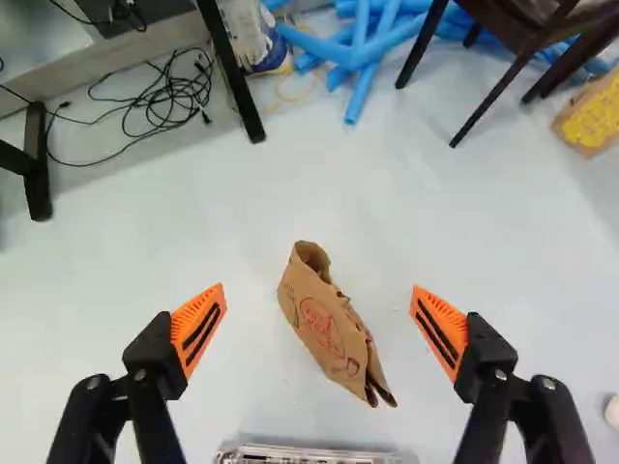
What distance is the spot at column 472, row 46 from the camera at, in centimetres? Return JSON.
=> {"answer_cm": 106.7}
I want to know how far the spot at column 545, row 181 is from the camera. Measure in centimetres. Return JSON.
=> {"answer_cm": 91.3}
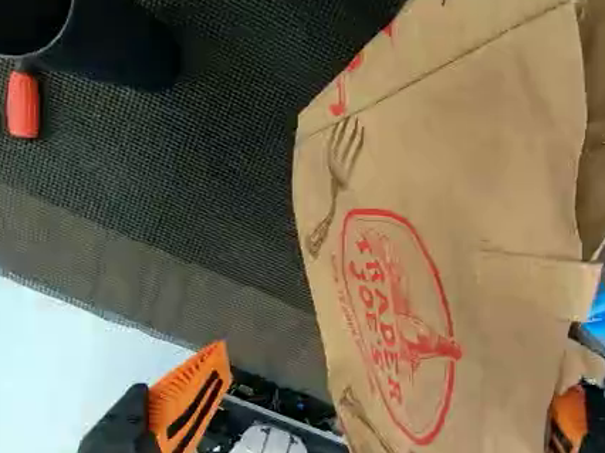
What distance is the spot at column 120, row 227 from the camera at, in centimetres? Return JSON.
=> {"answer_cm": 45.4}
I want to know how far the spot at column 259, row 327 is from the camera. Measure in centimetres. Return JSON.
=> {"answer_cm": 45.1}
